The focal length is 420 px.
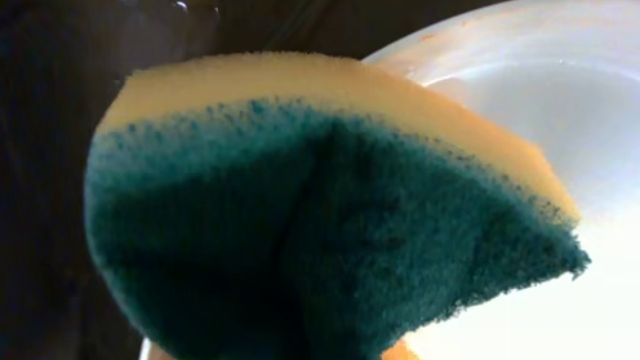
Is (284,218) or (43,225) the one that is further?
(43,225)

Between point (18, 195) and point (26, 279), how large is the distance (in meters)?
0.02

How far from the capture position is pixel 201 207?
0.218 ft

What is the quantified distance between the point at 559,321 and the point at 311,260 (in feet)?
0.29

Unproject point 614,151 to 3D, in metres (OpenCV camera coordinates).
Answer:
(0.076, -0.007, 0.104)

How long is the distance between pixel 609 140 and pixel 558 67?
0.03 meters

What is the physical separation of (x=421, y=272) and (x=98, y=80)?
0.08 metres

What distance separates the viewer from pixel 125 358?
110 mm

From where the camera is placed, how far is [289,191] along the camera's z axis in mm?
67

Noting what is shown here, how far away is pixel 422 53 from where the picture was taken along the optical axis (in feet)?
0.31

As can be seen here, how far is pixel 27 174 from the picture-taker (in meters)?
0.09

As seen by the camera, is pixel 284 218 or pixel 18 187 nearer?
pixel 284 218

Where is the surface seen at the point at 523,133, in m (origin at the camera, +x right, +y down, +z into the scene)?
(0.050, -0.011, 0.101)

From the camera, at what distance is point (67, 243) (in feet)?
0.32

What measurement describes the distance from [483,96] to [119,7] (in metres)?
0.08

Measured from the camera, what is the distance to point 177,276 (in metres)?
0.07

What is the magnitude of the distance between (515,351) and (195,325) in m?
0.09

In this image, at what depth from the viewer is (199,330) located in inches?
2.89

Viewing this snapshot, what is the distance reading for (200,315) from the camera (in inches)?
2.88

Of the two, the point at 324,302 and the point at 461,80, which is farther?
the point at 461,80

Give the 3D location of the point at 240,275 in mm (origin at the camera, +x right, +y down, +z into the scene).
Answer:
(-14, 17, 73)
